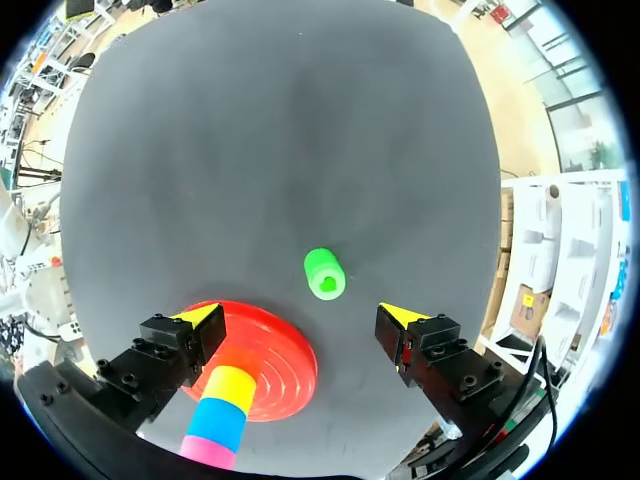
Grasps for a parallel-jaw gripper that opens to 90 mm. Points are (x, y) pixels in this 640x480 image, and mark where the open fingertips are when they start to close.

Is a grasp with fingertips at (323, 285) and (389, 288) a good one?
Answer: No

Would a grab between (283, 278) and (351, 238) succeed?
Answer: Yes

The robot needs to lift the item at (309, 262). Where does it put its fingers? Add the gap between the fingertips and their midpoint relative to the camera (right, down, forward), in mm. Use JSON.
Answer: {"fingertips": [[295, 278], [351, 259]], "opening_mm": 45, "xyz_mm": [12, 27, 160]}

